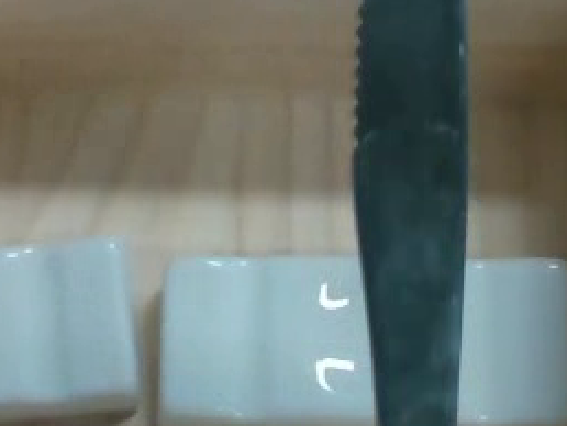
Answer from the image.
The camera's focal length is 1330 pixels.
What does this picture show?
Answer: A dark metal knife with a serrated edge is seen up close in front of two glossy white pieces on a pale wood-coloured surface.
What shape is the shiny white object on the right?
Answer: It looks roughly rectangular with rounded corners.
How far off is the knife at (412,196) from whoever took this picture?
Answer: ~17.2 centimeters
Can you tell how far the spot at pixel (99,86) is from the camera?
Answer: ~38.1 centimeters
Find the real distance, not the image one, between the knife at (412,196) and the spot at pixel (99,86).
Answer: ~22.3 centimeters
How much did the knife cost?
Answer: The photo can't tell.
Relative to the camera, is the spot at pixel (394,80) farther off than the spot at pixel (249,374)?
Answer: no
